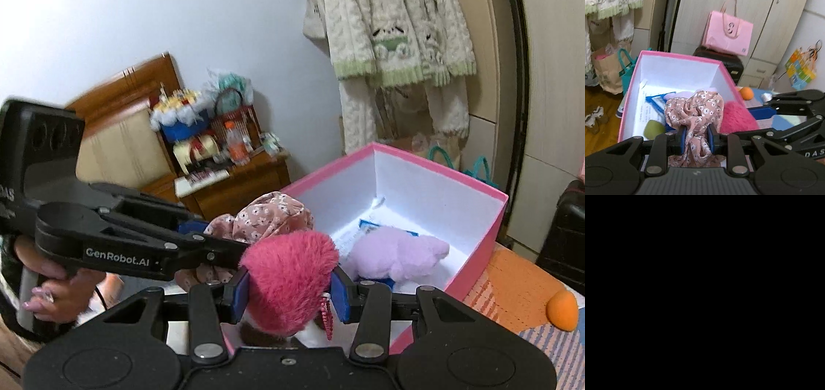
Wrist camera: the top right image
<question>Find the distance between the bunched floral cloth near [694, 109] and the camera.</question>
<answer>roughly 14.6 centimeters</answer>
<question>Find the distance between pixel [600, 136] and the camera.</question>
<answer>roughly 79.7 centimeters</answer>
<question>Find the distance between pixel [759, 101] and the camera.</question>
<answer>roughly 48.0 centimeters</answer>
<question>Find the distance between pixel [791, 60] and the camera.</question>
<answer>roughly 99.6 centimeters</answer>
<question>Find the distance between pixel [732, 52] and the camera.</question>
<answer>roughly 95.3 centimeters</answer>
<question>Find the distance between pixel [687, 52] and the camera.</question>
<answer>roughly 106.9 centimeters</answer>
